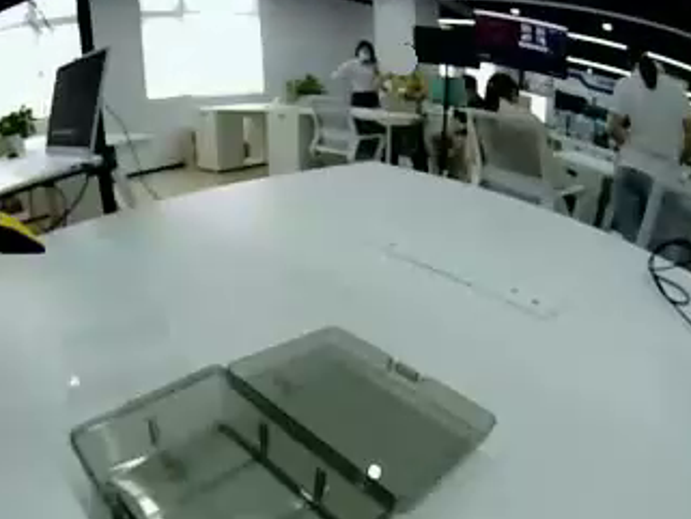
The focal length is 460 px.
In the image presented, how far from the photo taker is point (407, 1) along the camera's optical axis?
5107 mm

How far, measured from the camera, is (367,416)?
0.29 metres

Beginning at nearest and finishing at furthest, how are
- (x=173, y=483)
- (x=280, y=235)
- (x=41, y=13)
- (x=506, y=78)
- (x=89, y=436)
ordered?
(x=89, y=436) < (x=173, y=483) < (x=280, y=235) < (x=506, y=78) < (x=41, y=13)

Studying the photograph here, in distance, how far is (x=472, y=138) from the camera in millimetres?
2159

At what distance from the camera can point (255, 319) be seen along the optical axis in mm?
444

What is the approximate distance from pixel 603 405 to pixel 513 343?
0.385 ft

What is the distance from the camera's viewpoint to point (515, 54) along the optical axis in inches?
97.30

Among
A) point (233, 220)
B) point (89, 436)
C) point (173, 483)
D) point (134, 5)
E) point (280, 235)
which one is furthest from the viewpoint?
point (134, 5)

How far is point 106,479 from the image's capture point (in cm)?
23.5

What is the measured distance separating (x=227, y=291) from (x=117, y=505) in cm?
33.4

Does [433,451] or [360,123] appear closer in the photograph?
[433,451]

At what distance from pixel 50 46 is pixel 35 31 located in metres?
0.25

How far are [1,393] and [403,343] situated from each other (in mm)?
375

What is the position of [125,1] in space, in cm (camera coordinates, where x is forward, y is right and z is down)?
(406.2, -212.7, -303.0)

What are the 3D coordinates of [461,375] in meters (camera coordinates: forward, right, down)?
(0.384, 0.105, 0.096)

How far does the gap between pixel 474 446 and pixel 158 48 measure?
5.30 m

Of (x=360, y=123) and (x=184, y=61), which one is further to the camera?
(x=184, y=61)

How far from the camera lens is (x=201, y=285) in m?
0.51

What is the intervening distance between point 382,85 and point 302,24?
202.9 cm

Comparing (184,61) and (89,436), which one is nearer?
(89,436)

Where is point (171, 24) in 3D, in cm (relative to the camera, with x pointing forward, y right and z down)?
(447.8, -175.5, -280.3)

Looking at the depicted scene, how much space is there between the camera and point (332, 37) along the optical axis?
5.96 metres

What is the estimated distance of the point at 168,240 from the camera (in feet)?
2.14
